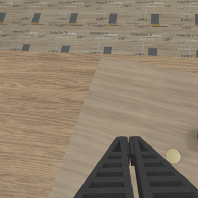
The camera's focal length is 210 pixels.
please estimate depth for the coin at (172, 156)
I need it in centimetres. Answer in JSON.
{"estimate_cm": 31.5}
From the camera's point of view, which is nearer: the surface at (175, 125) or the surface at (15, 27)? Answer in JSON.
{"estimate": "surface at (175, 125)"}
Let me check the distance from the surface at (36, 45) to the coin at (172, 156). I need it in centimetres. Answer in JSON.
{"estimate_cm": 117.9}
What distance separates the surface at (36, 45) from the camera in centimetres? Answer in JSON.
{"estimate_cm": 131.1}
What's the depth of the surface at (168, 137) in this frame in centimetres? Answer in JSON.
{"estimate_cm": 32.9}
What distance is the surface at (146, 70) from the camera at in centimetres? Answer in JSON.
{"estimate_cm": 38.4}
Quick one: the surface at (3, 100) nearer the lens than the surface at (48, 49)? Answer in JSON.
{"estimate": true}
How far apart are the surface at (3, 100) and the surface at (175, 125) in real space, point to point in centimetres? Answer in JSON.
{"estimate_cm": 30.9}
